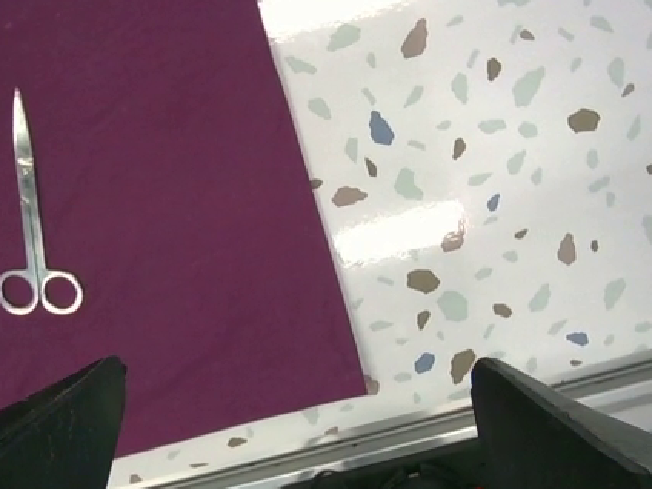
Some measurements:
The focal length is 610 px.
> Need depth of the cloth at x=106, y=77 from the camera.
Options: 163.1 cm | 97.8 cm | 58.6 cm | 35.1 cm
35.1 cm
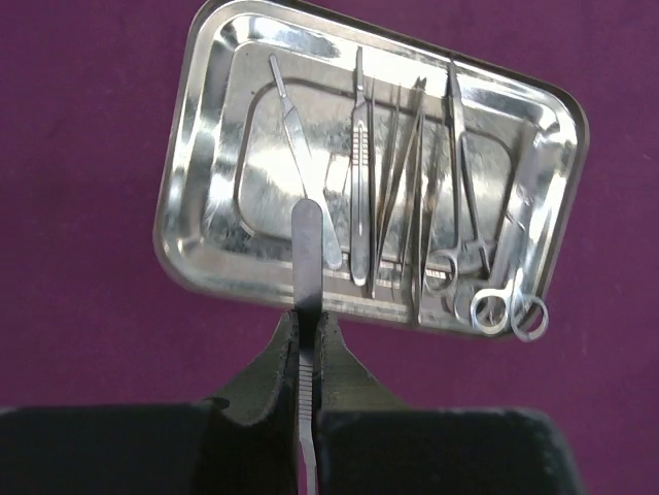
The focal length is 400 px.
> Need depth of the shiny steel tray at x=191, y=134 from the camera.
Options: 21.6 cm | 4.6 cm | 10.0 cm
21.6 cm
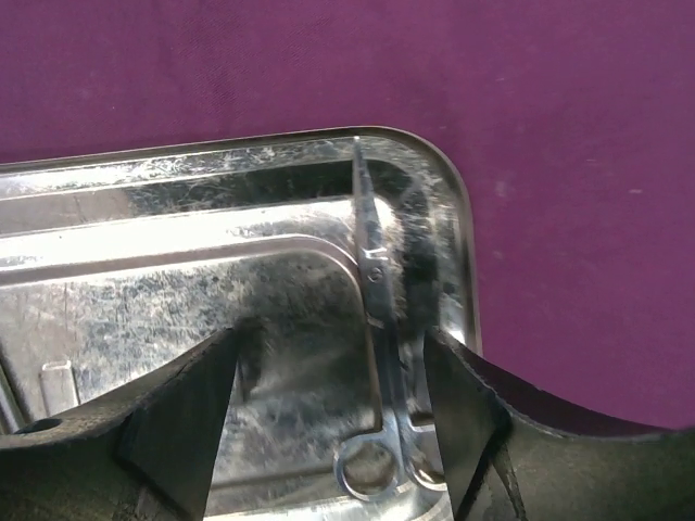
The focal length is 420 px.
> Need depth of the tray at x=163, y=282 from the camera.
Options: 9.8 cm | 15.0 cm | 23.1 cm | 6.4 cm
15.0 cm
